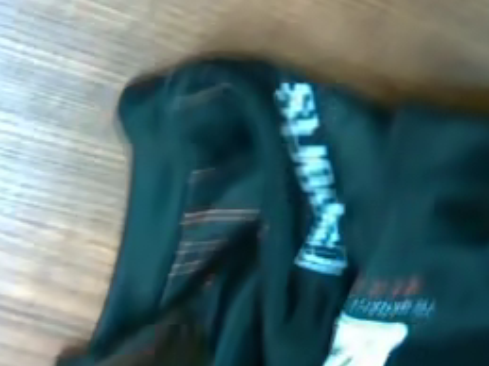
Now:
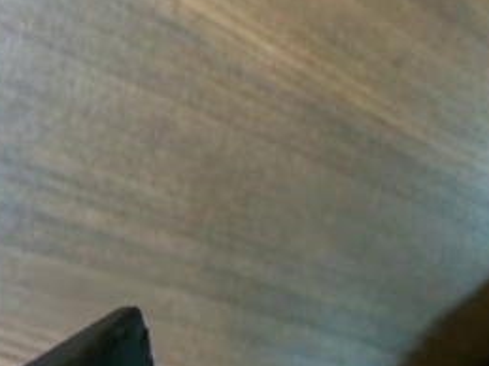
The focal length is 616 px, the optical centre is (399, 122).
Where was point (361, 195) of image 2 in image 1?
[430, 32]
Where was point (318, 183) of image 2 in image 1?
[371, 16]
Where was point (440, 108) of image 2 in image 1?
out of view
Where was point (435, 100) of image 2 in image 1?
out of view
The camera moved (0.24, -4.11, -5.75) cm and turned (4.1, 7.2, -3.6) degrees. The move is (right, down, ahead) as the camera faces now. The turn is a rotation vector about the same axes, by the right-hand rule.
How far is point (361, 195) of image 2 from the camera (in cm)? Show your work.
Match in image 1: (430, 32)
Lens distortion: small
Without the rotation = (430, 32) rotated by (-4.1, -7.2, 3.6) degrees = (357, 76)
Parallax in y = 76 - 195 = -119 px
Pixels from centre = 76 - 122 = -46 px
Depth = (focal length * move down - pixels from centre * move ahead) / parallax = (616 * (-4.11) - (-46) * (-5.75)) / (-119) = (-2531.76 - 264.5) / (-119) = -2796.26 / (-119) = 23.5 cm
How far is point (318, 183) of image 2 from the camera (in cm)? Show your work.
Match in image 1: (371, 16)
Lens distortion: small
Without the rotation = (371, 16) rotated by (-4.1, -7.2, 3.6) degrees = (299, 56)
Parallax in y = 56 - 183 = -127 px
Pixels from centre = 56 - 122 = -66 px
Depth = (focal length * move down - pixels from centre * move ahead) / parallax = (616 * (-4.11) - (-66) * (-5.75)) / (-127) = (-2531.76 - 379.5) / (-127) = -2911.26 / (-127) = 22.9 cm
